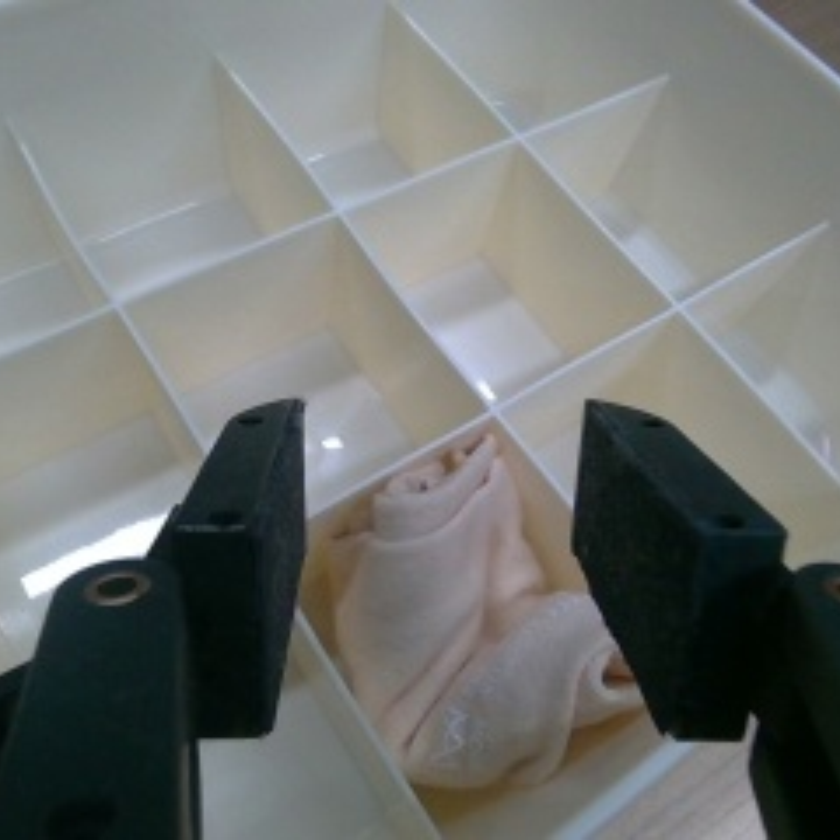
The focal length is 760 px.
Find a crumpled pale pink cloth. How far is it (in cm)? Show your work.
Position in the image: (453, 614)
Endpoints: (379, 497), (552, 773)
Size in the image = sqrt((552 - 379)^2 + (773 - 497)^2) = 326 px
Physical size ≈ 5.7 cm
Distance = focal length * physical size / size in the image = 760 * 5.7 / 326 = 13.3 cm
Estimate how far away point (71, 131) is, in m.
0.208
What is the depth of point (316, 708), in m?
0.179
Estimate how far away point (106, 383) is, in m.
0.194
